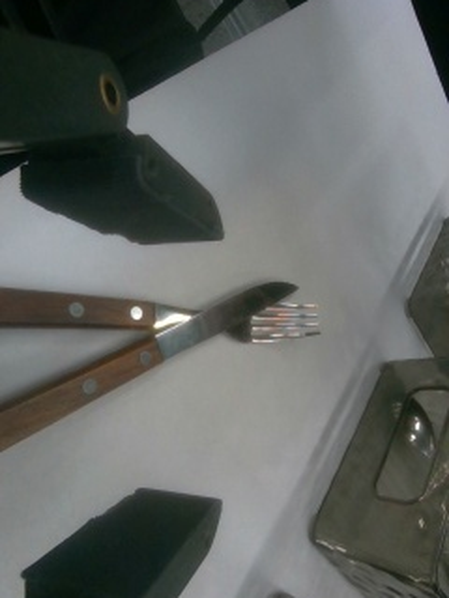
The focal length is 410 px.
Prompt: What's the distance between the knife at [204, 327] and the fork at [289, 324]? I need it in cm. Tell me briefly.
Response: Looks like 7.0 cm.

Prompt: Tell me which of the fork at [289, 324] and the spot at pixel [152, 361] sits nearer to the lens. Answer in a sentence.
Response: The nearer one is the spot at pixel [152, 361].

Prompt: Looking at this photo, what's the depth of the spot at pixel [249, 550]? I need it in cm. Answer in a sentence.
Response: It's roughly 20.6 cm from the lens.

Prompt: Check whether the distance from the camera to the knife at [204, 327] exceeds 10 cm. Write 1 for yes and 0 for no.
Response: 1

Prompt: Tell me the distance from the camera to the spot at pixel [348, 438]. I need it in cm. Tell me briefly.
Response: 27.3 cm or so.

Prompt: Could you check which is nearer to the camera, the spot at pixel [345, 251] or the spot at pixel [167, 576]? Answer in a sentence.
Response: The spot at pixel [167, 576] is nearer.

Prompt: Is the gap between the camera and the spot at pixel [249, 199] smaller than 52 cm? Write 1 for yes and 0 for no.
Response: 1

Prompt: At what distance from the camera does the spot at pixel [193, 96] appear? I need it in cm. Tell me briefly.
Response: Estimated at 23.7 cm.

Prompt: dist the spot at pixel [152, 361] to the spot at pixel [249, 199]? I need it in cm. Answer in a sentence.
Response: I get 12.2 cm.

